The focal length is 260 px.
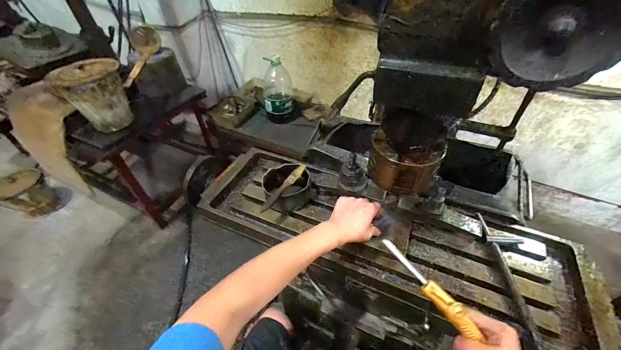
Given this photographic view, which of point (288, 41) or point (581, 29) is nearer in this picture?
point (581, 29)

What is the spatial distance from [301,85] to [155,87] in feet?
2.988

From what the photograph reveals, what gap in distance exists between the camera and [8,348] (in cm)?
113.3

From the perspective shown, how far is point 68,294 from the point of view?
4.216 ft

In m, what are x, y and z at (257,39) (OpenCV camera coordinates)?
(-0.373, -0.950, 1.851)

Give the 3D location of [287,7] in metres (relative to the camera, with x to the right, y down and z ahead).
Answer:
(-0.141, -1.007, 1.587)

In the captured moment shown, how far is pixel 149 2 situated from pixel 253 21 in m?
0.761

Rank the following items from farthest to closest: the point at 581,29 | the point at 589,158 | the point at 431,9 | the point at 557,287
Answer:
the point at 589,158, the point at 557,287, the point at 431,9, the point at 581,29

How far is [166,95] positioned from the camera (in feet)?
5.108

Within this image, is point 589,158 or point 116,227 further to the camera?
point 116,227

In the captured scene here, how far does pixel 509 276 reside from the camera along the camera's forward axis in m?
0.481

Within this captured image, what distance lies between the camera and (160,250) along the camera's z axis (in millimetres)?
1471

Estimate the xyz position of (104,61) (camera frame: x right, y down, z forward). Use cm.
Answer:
(-89.3, -49.4, 114.8)

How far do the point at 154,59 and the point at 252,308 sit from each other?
4.887 feet

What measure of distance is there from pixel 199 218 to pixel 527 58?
1.612 meters

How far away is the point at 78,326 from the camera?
3.993ft

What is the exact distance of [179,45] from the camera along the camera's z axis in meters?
1.888

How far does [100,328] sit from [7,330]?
0.446 metres

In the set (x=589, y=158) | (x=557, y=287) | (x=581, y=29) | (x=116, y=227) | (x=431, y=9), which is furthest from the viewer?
(x=116, y=227)

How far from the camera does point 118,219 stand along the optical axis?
5.813 feet

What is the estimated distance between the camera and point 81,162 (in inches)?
64.80

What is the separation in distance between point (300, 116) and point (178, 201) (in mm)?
929

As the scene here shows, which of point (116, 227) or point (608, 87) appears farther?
point (116, 227)
